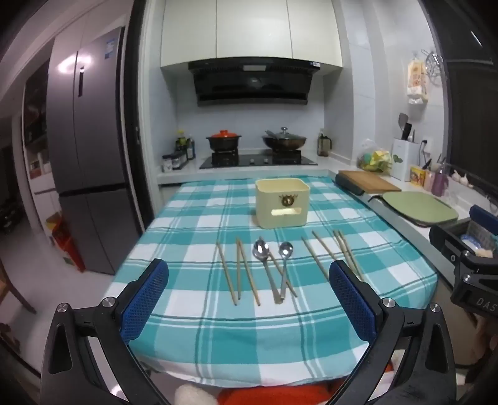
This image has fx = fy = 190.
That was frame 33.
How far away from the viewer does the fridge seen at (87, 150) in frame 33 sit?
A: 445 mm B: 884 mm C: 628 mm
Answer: B
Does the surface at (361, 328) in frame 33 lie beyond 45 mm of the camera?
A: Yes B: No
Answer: A
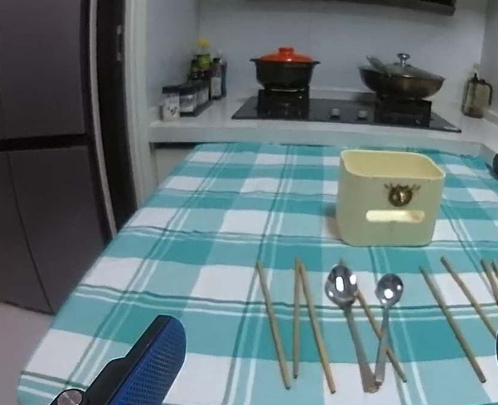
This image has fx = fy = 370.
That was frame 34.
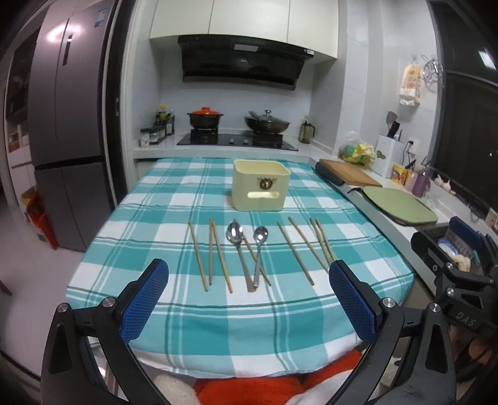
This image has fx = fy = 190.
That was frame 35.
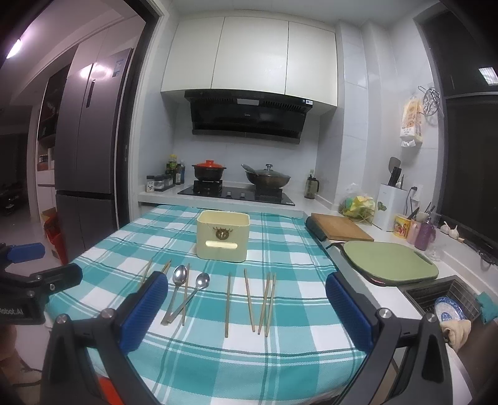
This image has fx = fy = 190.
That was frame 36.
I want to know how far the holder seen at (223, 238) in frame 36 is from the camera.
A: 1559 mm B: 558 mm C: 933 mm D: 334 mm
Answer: B
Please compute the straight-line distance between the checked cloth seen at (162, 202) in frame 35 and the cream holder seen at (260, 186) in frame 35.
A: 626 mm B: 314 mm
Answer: B
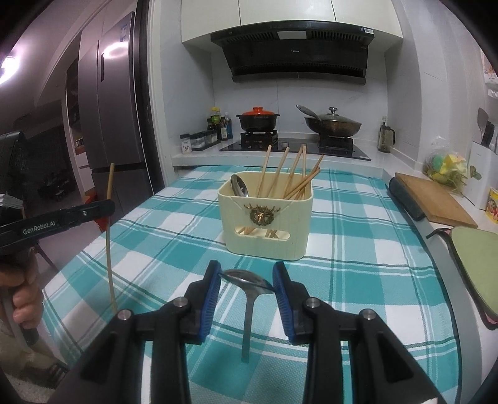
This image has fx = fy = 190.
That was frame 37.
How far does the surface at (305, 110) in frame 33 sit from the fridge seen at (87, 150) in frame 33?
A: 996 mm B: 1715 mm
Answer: B
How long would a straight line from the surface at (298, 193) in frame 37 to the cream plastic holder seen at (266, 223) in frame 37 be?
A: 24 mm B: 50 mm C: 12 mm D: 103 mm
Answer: D
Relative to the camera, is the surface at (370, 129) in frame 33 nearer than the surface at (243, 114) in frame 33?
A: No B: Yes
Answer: B
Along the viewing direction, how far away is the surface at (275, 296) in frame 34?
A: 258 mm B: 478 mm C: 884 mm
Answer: B
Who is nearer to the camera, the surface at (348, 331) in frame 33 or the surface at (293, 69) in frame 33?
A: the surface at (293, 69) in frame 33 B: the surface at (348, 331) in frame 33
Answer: B
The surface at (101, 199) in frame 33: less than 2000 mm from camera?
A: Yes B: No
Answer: A
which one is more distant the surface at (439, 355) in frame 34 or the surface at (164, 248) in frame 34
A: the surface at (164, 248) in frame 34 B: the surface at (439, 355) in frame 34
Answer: A
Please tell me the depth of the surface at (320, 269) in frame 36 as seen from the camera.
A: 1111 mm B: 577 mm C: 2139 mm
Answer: B
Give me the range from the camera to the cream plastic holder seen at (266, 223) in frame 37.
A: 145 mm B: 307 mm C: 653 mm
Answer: B
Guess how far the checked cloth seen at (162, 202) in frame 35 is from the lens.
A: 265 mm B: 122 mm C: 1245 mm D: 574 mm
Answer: D
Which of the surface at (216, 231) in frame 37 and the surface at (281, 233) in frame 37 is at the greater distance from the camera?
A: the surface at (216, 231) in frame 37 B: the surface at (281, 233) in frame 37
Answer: A
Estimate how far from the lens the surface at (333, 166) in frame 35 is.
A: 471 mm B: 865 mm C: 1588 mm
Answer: B
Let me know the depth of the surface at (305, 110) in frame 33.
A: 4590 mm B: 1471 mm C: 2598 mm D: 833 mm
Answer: B
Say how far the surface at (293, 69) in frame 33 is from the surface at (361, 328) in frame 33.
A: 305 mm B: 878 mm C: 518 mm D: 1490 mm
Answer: D
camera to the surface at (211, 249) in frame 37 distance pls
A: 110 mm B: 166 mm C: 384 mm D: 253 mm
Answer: C
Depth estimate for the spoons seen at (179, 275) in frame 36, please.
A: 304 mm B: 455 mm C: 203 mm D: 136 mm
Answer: B
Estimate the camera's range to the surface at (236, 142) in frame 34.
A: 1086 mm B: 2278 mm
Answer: A
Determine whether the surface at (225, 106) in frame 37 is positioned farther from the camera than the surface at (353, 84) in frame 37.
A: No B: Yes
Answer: B
